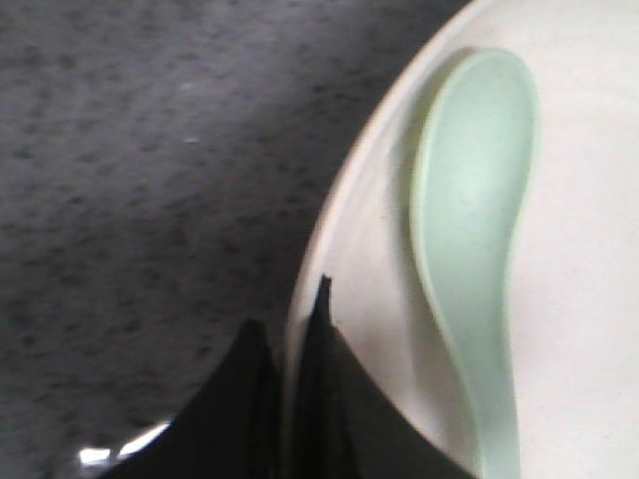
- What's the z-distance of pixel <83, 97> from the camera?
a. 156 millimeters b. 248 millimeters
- a
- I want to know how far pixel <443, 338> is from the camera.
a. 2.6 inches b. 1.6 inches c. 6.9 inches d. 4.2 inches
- c
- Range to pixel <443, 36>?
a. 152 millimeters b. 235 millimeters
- a
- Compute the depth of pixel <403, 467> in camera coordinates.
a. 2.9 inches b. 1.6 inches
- a
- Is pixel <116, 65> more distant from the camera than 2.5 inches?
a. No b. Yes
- b
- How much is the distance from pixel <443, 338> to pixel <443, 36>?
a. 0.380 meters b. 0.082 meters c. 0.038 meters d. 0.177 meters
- b
